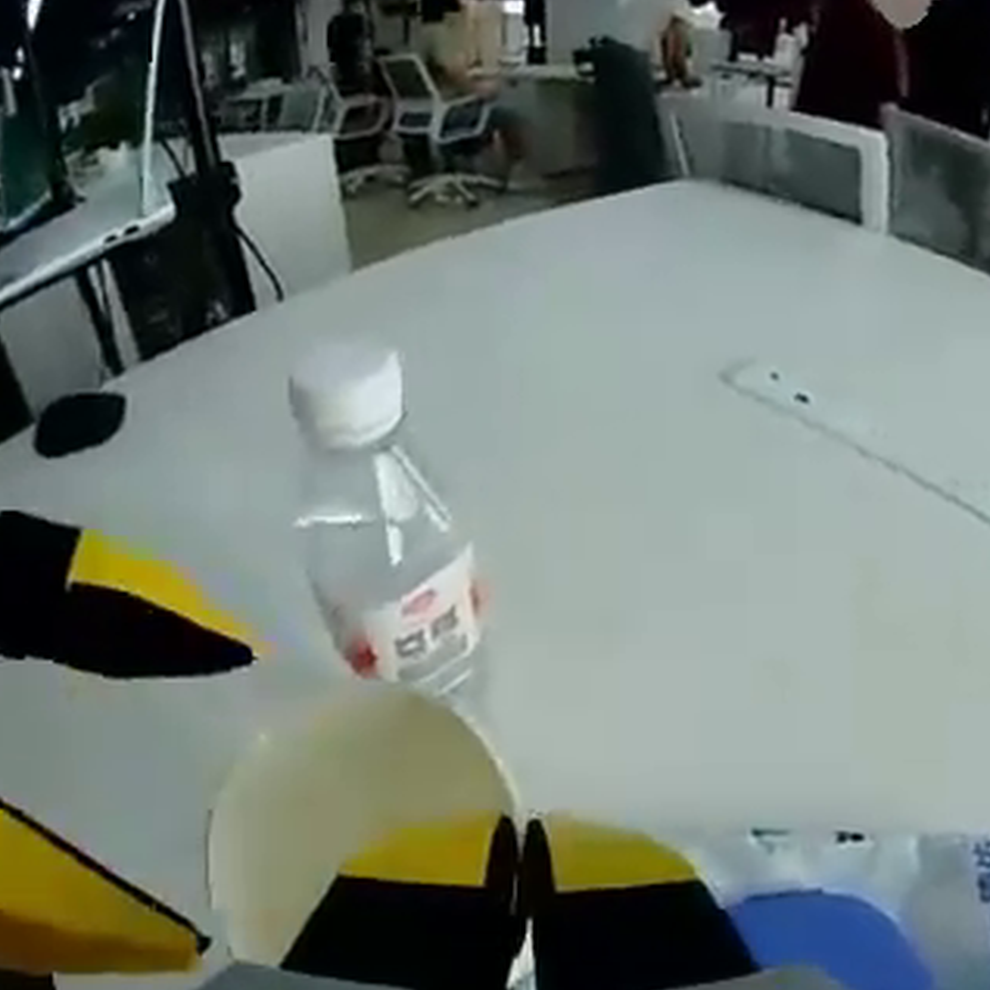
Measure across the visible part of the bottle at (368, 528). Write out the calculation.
Physical span ≈ 4.8 cm
Endpoints: (304, 546), (445, 507)
Apparent span = √((445 - 304)² + (546 - 507)²) = 146 px
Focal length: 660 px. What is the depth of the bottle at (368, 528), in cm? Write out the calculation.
Depth = focal length × physical span / apparent span = 660 × 4.8 / 146 = 21.7 cm
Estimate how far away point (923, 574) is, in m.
0.352
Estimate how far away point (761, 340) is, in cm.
57.6
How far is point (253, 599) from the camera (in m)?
0.370
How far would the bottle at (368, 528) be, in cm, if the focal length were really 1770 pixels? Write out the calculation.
Depth = focal length × physical span / apparent span = 1770 × 4.8 / 146 = 58.2 cm
